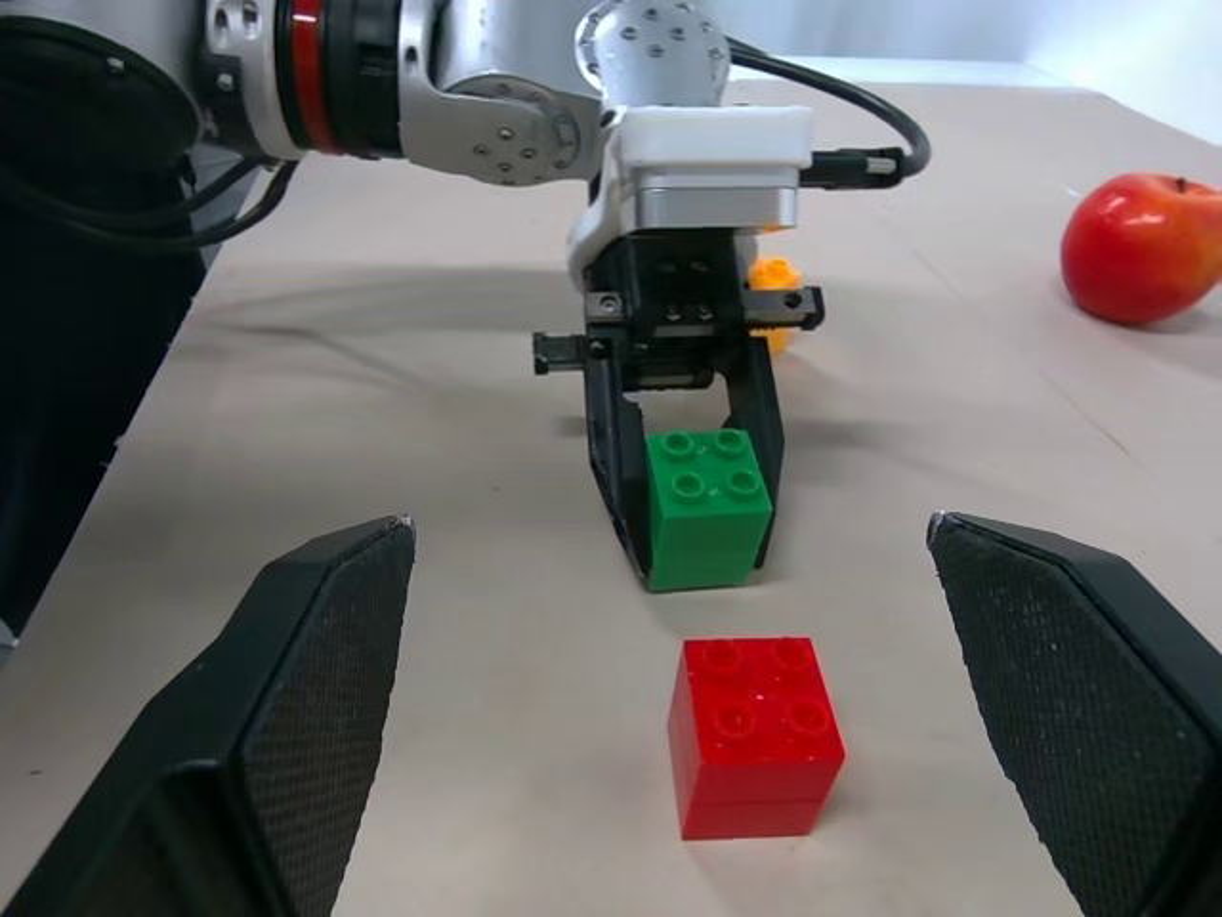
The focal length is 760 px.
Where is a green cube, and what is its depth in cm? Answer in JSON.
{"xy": [711, 507], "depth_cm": 21.0}
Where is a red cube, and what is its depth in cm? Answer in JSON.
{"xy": [757, 749], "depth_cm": 15.6}
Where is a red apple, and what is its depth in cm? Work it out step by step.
Pixel: (1142, 239)
Opposite edges: (1141, 174), (1141, 321)
Apparent size = 321 − 174 = 147 px
True size ≈ 7.0 cm
Distance from the camera = focal length × true size / apparent size = 760 × 7.0 / 147 = 36.2 cm
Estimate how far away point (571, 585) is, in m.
0.23
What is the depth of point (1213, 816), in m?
0.06
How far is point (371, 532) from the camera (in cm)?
8.8
